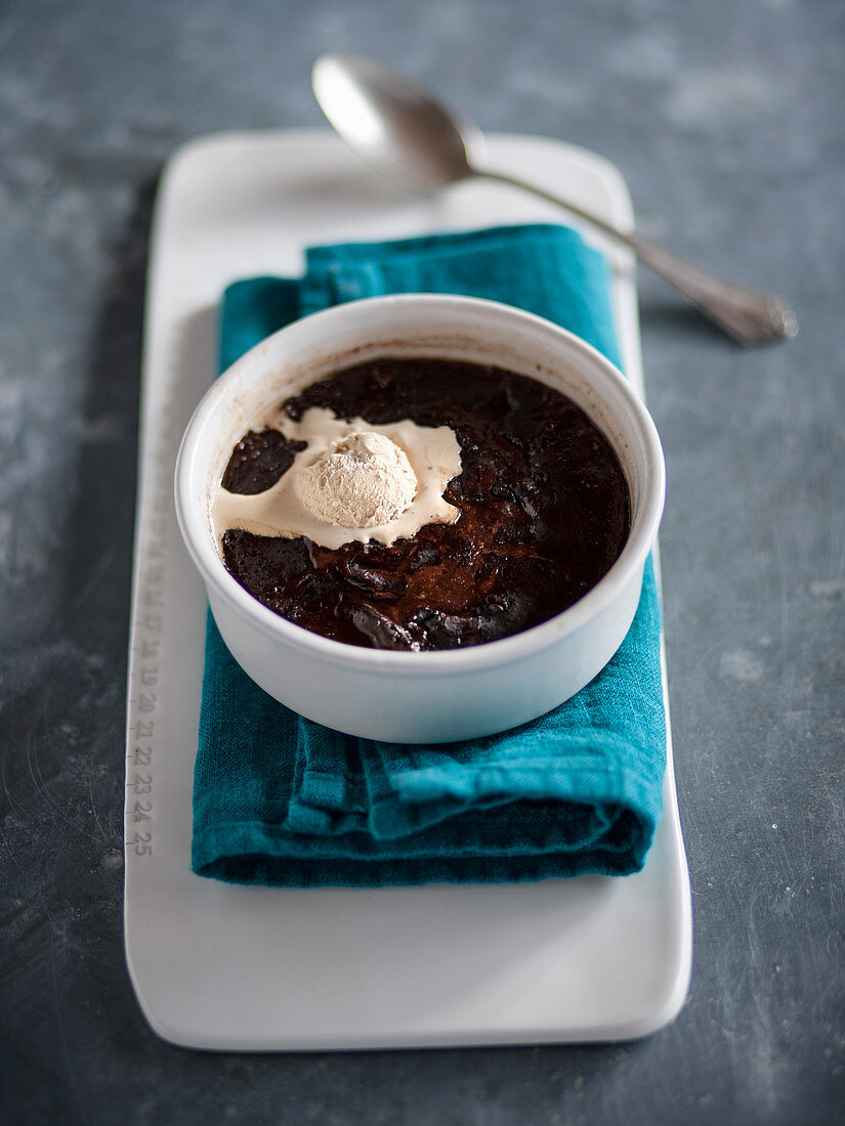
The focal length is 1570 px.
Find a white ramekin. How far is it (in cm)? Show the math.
Position in the image: (419, 676)
Edges: (385, 297), (450, 740)
Size in pixels = √((450 − 385)² + (740 − 297)²) = 448 px
Physical size ≈ 12.4 cm
Depth = focal length × physical size ÷ size in pixels = 1570 × 12.4 ÷ 448 = 43.5 cm
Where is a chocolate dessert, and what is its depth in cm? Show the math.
Position in the image: (496, 526)
Edges: (225, 553), (624, 479)
Size in pixels = √((624 − 225)² + (553 − 479)²) = 406 px
Physical size ≈ 11.7 cm
Depth = focal length × physical size ÷ size in pixels = 1570 × 11.7 ÷ 406 = 45.2 cm
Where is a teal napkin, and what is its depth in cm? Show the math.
Position in the image: (439, 788)
Edges: (417, 882), (458, 234)
Size in pixels = √((458 − 417)² + (882 − 234)²) = 649 px
Physical size ≈ 18.0 cm
Depth = focal length × physical size ÷ size in pixels = 1570 × 18.0 ÷ 649 = 43.5 cm
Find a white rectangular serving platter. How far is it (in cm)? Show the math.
Position in the image: (348, 936)
Edges: (267, 138), (403, 1044)
Size in pixels = √((403 − 267)² + (1044 − 138)²) = 916 px
Physical size ≈ 25.3 cm
Depth = focal length × physical size ÷ size in pixels = 1570 × 25.3 ÷ 916 = 43.4 cm
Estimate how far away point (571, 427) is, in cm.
47.4
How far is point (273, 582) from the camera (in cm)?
44.5
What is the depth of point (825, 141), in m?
0.637
